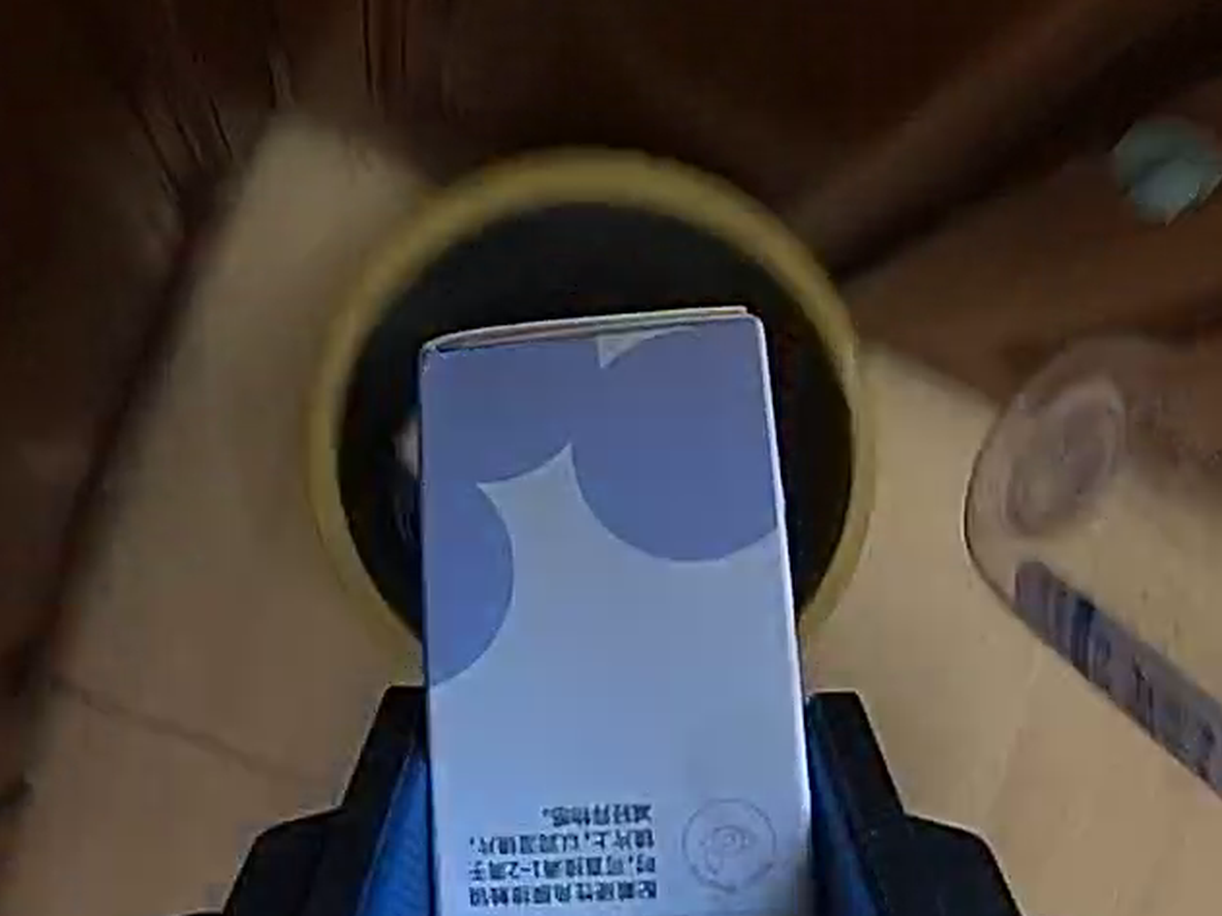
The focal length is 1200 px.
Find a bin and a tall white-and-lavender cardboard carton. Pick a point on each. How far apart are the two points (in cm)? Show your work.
Bin: at (833, 359), depth ≈ 52.5 cm
Tall white-and-lavender cardboard carton: at (611, 727), depth ≈ 10.7 cm
Offset in the image plane ≈ 11.8 cm
Depth offset = 52.5 − 10.7 = 41.8 cm
Total distance = √(offset in the image plane² + depth offset²) = √(11.8² + 41.8²) = 43.4 cm
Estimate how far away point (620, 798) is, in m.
0.104
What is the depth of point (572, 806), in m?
0.104
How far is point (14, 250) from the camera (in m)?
0.373
